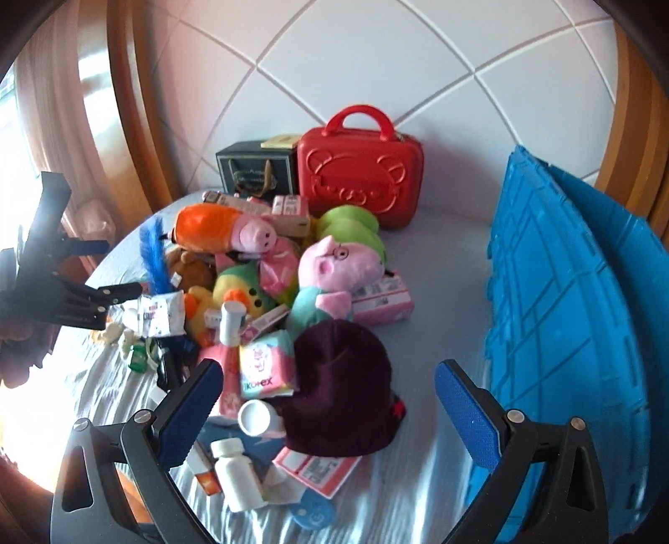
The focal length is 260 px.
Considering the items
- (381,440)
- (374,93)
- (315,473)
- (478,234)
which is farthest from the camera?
(478,234)

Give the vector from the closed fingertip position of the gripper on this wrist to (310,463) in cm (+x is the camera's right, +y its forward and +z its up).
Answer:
(-2.4, 12.6, -17.4)

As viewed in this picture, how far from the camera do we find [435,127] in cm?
54.5

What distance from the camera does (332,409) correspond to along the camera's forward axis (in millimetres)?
286

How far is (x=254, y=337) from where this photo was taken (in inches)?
13.50

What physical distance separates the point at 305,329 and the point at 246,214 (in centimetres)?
24.8

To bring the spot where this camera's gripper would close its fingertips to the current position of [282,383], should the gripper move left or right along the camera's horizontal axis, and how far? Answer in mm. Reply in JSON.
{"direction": "left", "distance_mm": 60}

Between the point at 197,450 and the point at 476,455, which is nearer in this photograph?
the point at 476,455

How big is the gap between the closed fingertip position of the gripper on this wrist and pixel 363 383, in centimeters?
20.9

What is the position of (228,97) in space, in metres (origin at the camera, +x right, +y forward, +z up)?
(-0.325, 0.616, 0.604)

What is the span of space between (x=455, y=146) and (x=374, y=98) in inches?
9.86

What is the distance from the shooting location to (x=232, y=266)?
17.48 inches

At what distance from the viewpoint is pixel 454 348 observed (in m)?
0.409

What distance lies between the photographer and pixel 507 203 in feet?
1.178

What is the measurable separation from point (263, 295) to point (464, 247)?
50.2cm

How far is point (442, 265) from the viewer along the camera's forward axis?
55.1cm

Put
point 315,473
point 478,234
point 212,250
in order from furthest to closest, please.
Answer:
1. point 478,234
2. point 212,250
3. point 315,473

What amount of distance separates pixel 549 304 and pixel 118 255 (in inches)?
40.60

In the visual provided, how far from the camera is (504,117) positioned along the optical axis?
445 mm

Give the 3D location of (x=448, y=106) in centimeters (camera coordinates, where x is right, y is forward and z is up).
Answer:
(30.4, 48.8, 46.0)

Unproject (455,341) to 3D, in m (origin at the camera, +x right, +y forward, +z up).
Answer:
(0.226, 0.418, -0.099)

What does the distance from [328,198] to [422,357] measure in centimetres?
42.0

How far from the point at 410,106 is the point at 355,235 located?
16.46 inches

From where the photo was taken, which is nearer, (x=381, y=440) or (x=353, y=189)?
(x=381, y=440)

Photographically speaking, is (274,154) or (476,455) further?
(274,154)

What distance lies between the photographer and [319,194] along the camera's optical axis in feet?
1.972

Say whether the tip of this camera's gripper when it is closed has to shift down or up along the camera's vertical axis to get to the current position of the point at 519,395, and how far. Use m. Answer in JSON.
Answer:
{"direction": "down", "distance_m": 0.065}
